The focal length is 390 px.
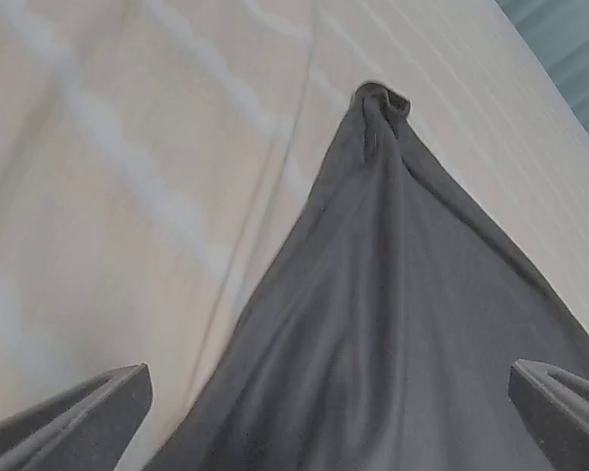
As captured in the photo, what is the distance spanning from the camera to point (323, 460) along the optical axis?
0.16m

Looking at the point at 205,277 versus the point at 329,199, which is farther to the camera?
the point at 329,199

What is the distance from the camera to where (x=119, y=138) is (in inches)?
6.22

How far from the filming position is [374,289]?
208mm

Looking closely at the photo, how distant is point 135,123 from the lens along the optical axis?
0.17 m

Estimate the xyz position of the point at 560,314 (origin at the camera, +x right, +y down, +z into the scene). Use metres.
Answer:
(0.261, 0.086, 0.338)

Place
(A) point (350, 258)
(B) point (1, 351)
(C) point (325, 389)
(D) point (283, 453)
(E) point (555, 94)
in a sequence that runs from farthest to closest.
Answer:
(E) point (555, 94) > (A) point (350, 258) > (C) point (325, 389) > (D) point (283, 453) > (B) point (1, 351)

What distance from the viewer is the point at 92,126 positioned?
0.498ft

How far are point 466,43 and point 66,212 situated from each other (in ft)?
1.89

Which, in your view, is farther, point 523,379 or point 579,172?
point 579,172

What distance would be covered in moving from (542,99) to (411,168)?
26.60 inches

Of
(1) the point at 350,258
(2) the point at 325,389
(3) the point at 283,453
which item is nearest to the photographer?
(3) the point at 283,453

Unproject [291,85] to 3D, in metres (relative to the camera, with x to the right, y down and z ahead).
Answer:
(-0.003, -0.092, 0.230)

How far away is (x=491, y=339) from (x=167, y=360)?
221mm

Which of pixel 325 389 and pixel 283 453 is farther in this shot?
pixel 325 389

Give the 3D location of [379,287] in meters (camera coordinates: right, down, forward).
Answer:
(0.046, 0.029, 0.210)

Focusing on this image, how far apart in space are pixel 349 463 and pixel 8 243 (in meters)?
0.16

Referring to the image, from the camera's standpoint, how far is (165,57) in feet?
0.61

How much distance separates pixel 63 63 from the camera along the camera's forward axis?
150mm

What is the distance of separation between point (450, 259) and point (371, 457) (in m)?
0.14

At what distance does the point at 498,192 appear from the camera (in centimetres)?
36.4

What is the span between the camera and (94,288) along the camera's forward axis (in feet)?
0.45

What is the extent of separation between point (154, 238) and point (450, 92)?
35.4 centimetres
